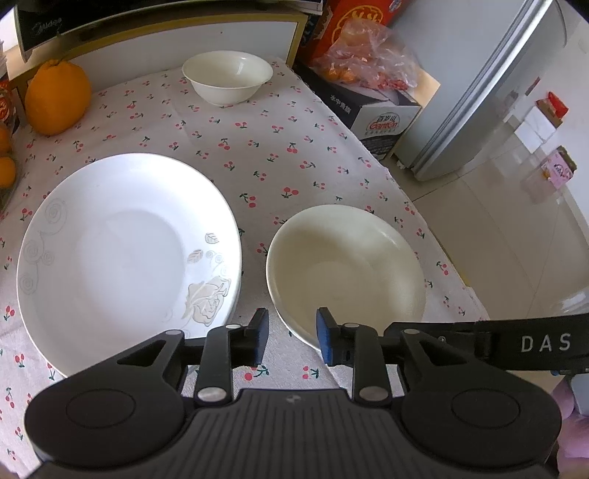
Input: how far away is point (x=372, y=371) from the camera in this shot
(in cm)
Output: 6.9 centimeters.
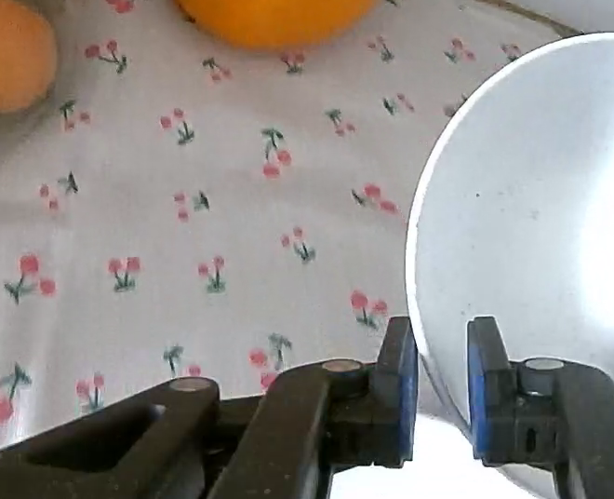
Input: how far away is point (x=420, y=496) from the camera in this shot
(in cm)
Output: 20.8 centimeters.
